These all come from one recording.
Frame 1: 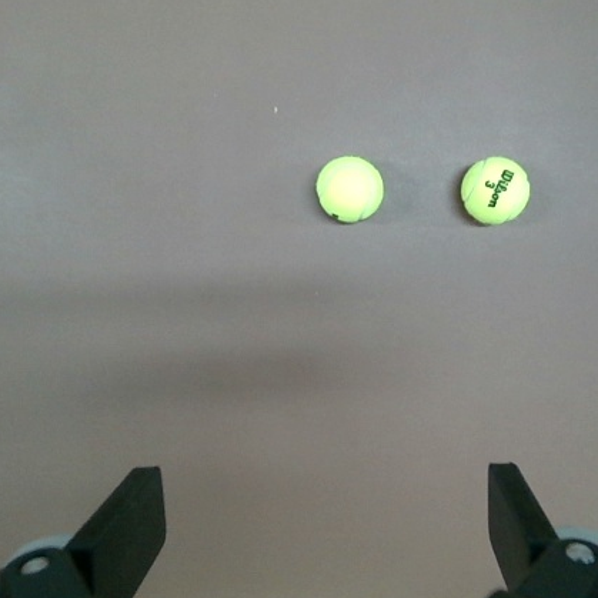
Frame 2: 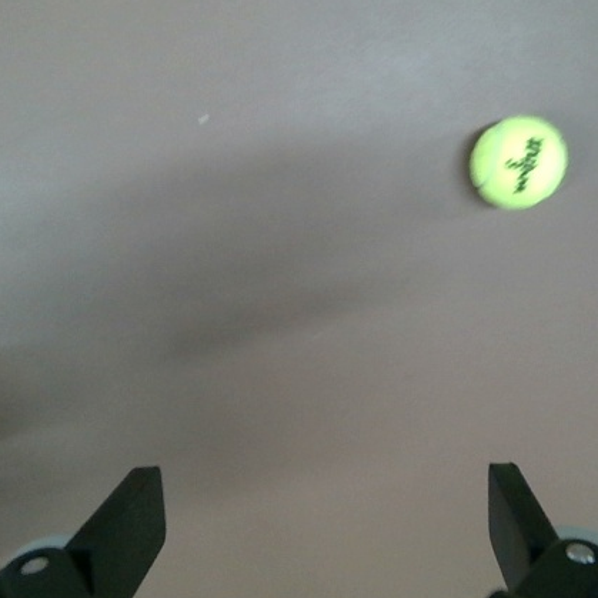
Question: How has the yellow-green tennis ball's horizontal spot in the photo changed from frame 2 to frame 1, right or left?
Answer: left

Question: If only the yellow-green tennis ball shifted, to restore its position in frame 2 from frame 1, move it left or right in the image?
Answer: right

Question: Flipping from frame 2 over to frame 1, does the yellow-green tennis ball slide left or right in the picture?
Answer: left

